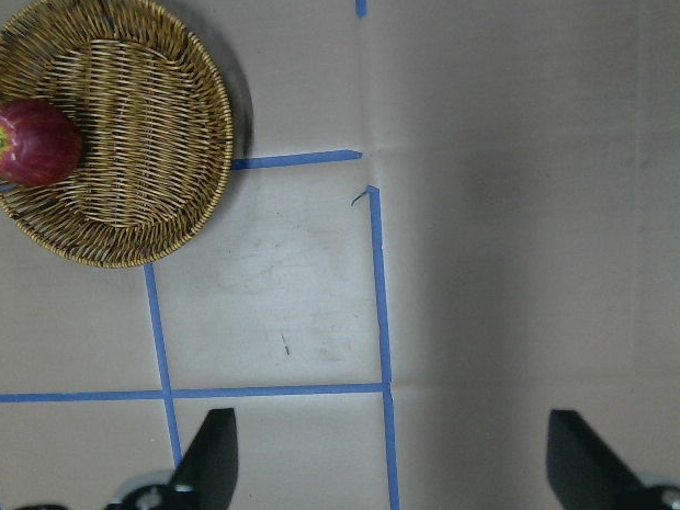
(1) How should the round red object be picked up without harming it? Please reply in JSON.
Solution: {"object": "dark red, apple-like object", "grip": "gentle, around its widest part", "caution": "avoid squeezing hard or catching the basket rim"}
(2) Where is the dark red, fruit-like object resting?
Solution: It is in the woven basket, near its left side.
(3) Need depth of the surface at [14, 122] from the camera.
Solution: 17.6 inches
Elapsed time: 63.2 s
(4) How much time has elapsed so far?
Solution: The elapsed time is 63.2 s.
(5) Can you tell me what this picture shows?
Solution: A gripper's view looks down on a pale surface marked with blue tape lines, with a woven basket holding a dark red, apple-like object at the upper left.
